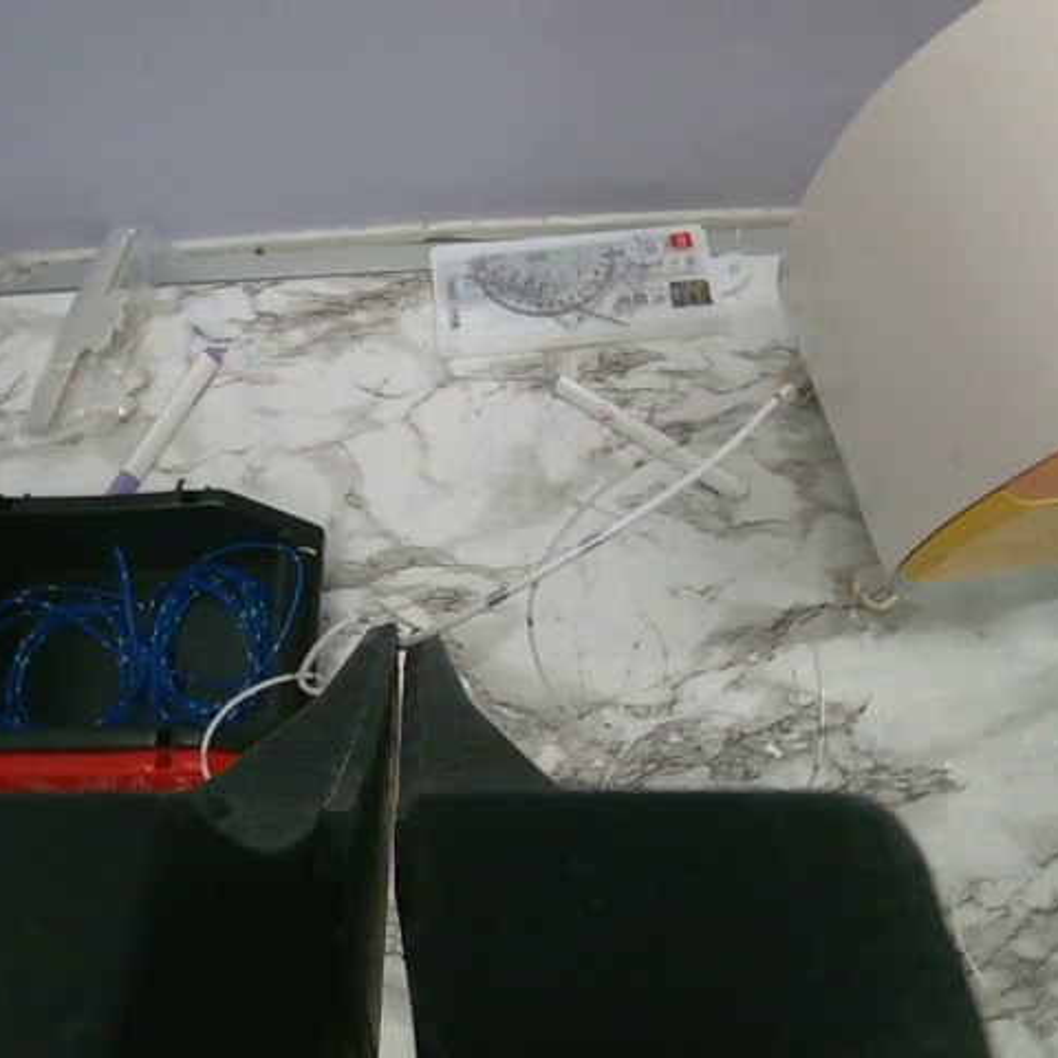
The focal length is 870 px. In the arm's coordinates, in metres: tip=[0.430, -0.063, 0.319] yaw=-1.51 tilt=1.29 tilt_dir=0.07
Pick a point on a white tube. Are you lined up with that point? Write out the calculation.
White tube: pixel (649, 439)
Spot straight below the gripper: (448, 828)
Offset right in the image ≈ 0.116 m
Offset up in the image ≈ 0.208 m
Image right, in the arm's axes = (cos(yaw), sin(yaw)) = (cos(-1.51), sin(-1.51)) = (0.061, -0.998)
Image up, in the arm's axes = (-sin(yaw), cos(yaw)) = (0.998, 0.061)
Move = offset right × image right + offset up × image up = 0.116 × (0.061, -0.998) + 0.208 × (0.998, 0.061) = (0.215, -0.103) m
New position = tip + move = (0.430, -0.063) + (0.215, -0.103) = (0.645, -0.166) m
Length of the move = √(0.215² + (-0.103)²) = 0.238 m
Lined up (within 0.02 m)? 0.238 ≥ 0.02, so no
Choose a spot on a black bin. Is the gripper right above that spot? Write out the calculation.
Black bin: pixel (3, 545)
Spot straight below the gripper: (448, 828)
Offset right in the image ≈ -0.220 m
Offset up in the image ≈ 0.129 m
Image right, in the arm's axes = (cos(yaw), sin(yaw)) = (cos(-1.51), sin(-1.51)) = (0.061, -0.998)
Image up, in the arm's axes = (-sin(yaw), cos(yaw)) = (0.998, 0.061)
Move = offset right × image right + offset up × image up = -0.220 × (0.061, -0.998) + 0.129 × (0.998, 0.061) = (0.115, 0.227) m
New position = tip + move = (0.430, -0.063) + (0.115, 0.227) = (0.545, 0.164) m
Length of the move = √(0.115² + 0.227²) = 0.254 m
Lined up (within 0.02 m)? 0.254 ≥ 0.02, so no
